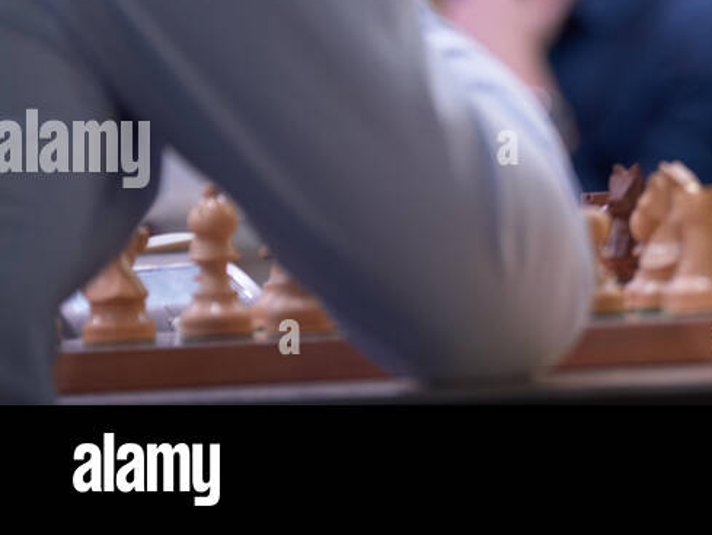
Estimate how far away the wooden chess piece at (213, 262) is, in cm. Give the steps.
Edges: (207, 187), (217, 338)
Actual span: about 6.2 cm
Apparent span = sqrt((217 - 207)^2 + (338 - 187)^2) = 151 px
Focal length: about 4870 px
Depth = focal length * actual span / apparent span = 4870 * 6.2 / 151 = 200.0 cm
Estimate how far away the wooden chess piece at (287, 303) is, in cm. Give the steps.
Edges: (254, 323), (333, 323)
Actual span: about 3.1 cm
Apparent span = 333 - 254 = 79 px
Depth = focal length * actual span / apparent span = 4870 * 3.1 / 79 = 191.1 cm
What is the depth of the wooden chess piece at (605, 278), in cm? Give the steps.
Edges: (599, 206), (609, 314)
Actual span: about 4.3 cm
Apparent span = sqrt((609 - 599)^2 + (314 - 206)^2) = 108 px
Depth = focal length * actual span / apparent span = 4870 * 4.3 / 108 = 193.9 cm
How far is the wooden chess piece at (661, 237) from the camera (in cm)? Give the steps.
Edges: (676, 162), (635, 312)
Actual span: about 6.2 cm
Apparent span = sqrt((676 - 635)^2 + (312 - 162)^2) = 156 px
Depth = focal length * actual span / apparent span = 4870 * 6.2 / 156 = 193.6 cm
